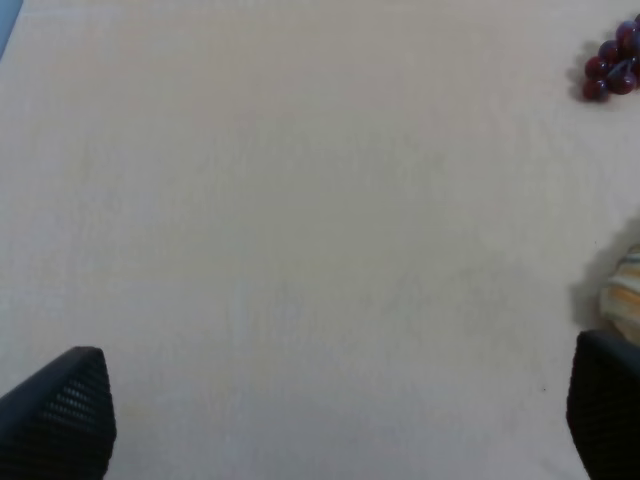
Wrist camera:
Q: How far does the spot at column 284, row 400 lie from the point of view of this shot?
a: 8.3 cm
b: 35.7 cm
c: 17.2 cm
A: b: 35.7 cm
Q: Report the point-to-point distance between the spot at column 518, row 370 and the spot at column 284, row 400.
a: 5.9 cm
b: 9.0 cm
c: 3.8 cm
d: 14.0 cm
A: d: 14.0 cm
Q: What's the camera depth reading for the spot at column 180, row 409?
a: 35.5 cm
b: 21.6 cm
A: a: 35.5 cm
Q: What's the z-distance of the spot at column 314, row 65 from the camera?
a: 49.9 cm
b: 31.7 cm
A: a: 49.9 cm
Q: Checking: how far is the spot at column 210, row 337 from my camera right now?
a: 12.8 cm
b: 37.8 cm
c: 18.3 cm
d: 26.3 cm
A: b: 37.8 cm
